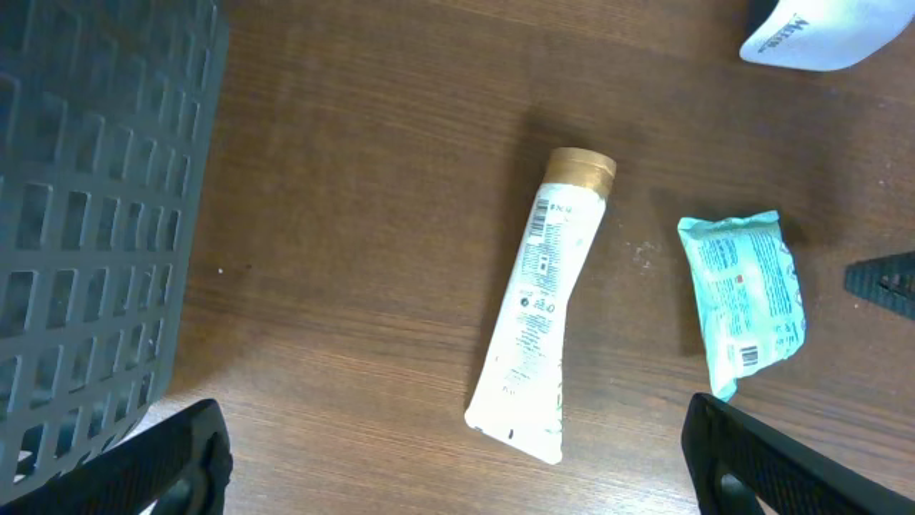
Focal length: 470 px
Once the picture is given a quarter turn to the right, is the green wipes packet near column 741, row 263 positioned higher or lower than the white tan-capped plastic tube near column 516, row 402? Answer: Lower
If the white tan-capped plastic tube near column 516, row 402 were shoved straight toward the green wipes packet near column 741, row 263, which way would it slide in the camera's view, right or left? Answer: Right
